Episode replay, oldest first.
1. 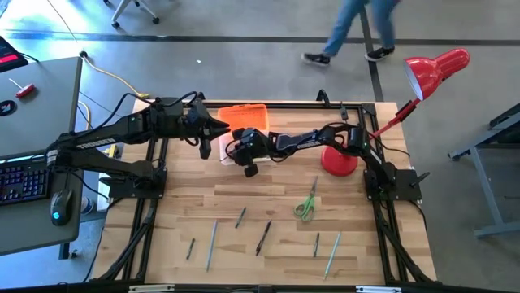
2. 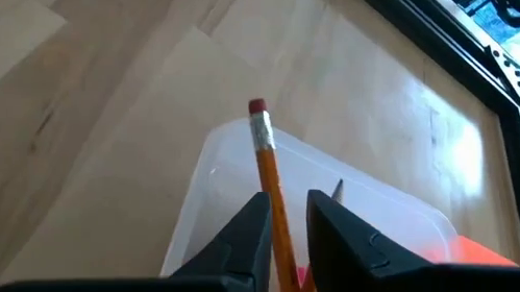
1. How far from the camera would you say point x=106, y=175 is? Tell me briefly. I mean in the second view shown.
Close to 13.0 cm.
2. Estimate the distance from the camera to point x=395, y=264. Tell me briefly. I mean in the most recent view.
Estimated at 6.0 cm.
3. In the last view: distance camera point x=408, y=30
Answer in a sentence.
The camera is 33.4 cm from point x=408, y=30.
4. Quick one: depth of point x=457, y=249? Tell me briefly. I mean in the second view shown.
Approximately 16.5 cm.
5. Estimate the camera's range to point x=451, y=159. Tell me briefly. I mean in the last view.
Maybe 27.8 cm.
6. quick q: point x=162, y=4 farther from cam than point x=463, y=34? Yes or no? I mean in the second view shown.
no
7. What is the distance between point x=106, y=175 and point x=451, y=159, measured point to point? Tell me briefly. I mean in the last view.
Close to 26.1 cm.
